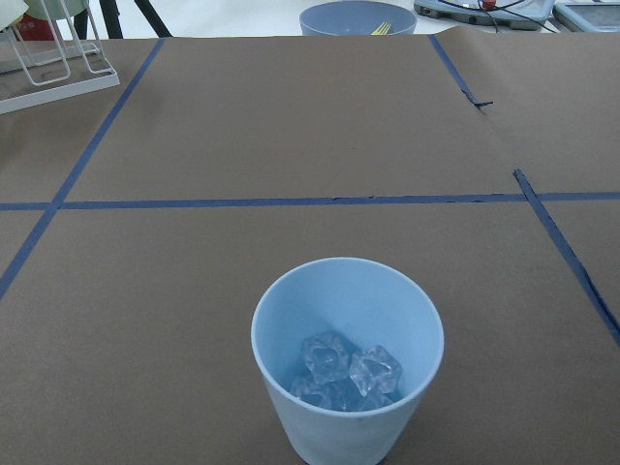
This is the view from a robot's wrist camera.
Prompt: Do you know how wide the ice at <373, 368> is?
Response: Approx. 25 mm

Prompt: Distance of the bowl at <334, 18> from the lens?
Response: Approx. 822 mm

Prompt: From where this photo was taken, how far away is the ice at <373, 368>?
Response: Approx. 228 mm

